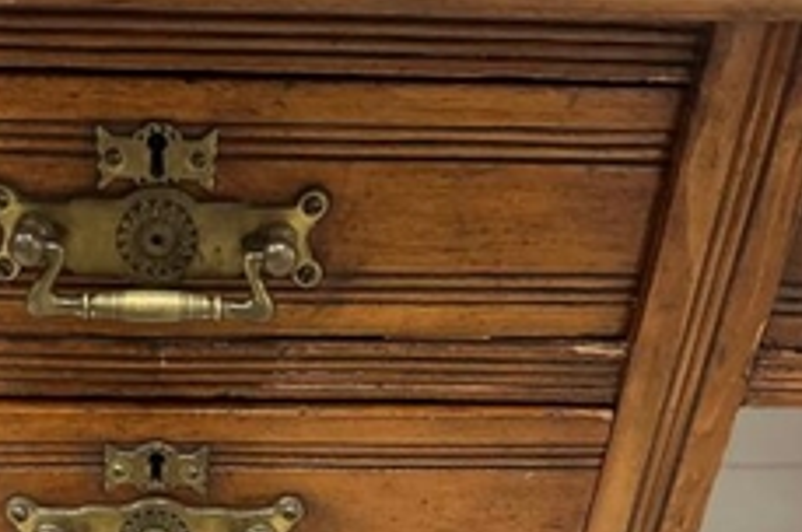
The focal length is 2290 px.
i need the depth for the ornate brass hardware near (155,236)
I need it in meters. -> Close to 0.731m.
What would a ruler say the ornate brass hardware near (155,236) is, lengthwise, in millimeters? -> Probably 97mm.
